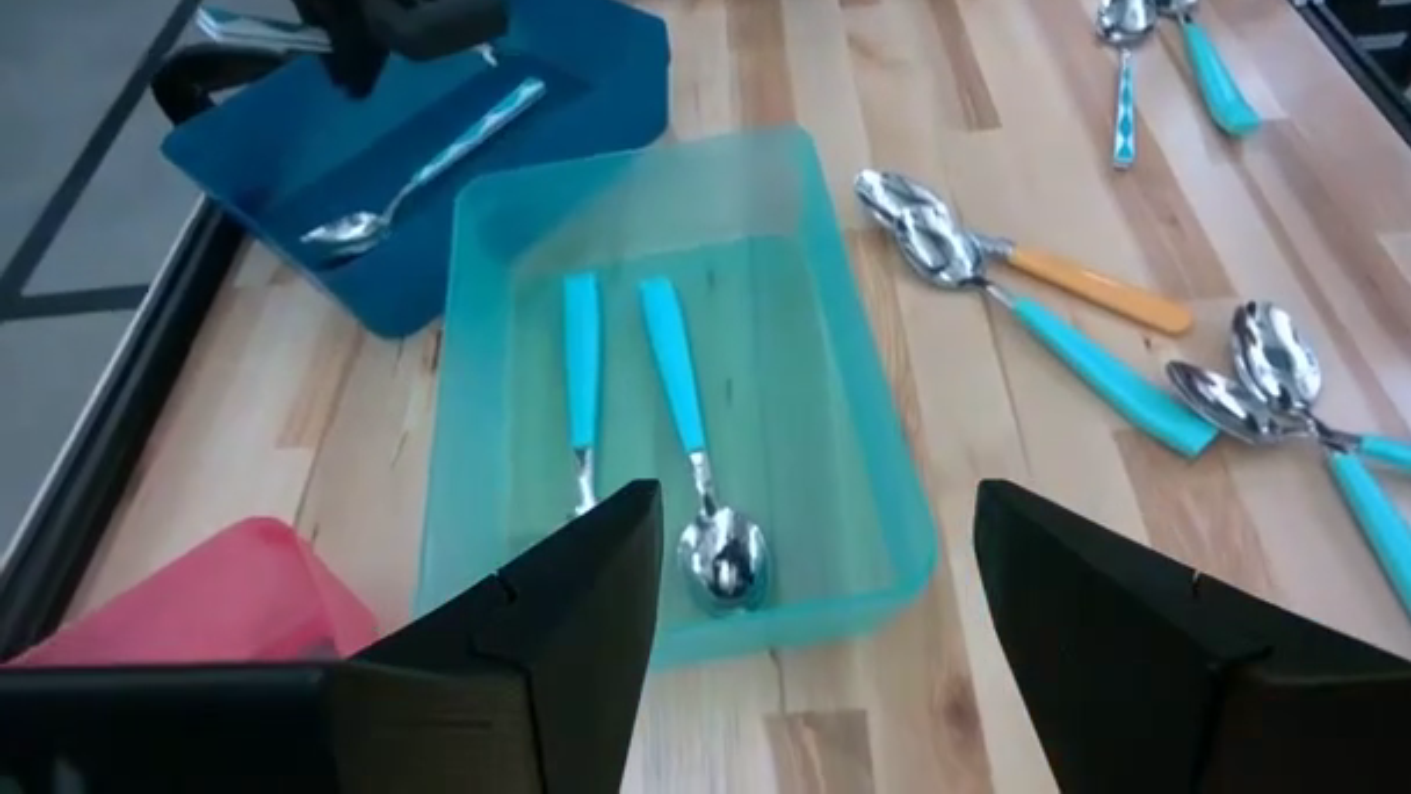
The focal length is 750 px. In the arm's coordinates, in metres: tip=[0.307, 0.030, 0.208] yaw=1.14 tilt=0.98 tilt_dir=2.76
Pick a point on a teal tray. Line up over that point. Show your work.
Teal tray: pixel (859, 400)
Where the gripper would land: (820, 766)
Error right in the image ~ 0.026 m
Error up in the image ~ 0.150 m
Image right, in the arm's axes = (cos(yaw), sin(yaw)) = (cos(1.14), sin(1.14)) = (0.418, 0.909)
Image up, in the arm's axes = (-sin(yaw), cos(yaw)) = (-0.909, 0.418)
Move = error right * image right + error up * image up = 0.026 * (0.418, 0.909) + 0.150 * (-0.909, 0.418) = (-0.125, 0.086) m
New position = tip + move = (0.307, 0.030) + (-0.125, 0.086) = (0.182, 0.116) m
Length of the move = sqrt((-0.125)**2 + 0.086**2) = 0.152 m
Lined up to begin with (within 0.02 m)? 0.152 >= 0.02, so no
